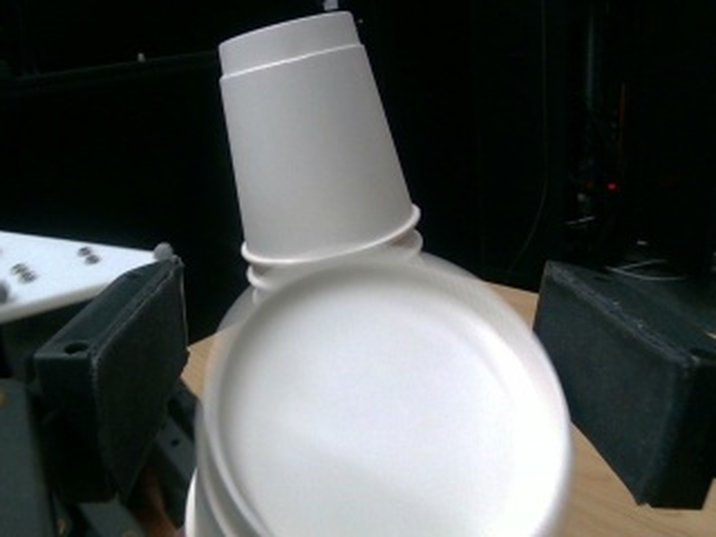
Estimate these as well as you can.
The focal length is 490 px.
pixel (307,128)-pixel (488,48) closer to camera: pixel (307,128)
proximity winner pixel (168,74) vs pixel (692,148): pixel (168,74)
pixel (159,74) distance from viewpoint (m): 1.114
pixel (309,77) depth (from camera) (m): 0.190
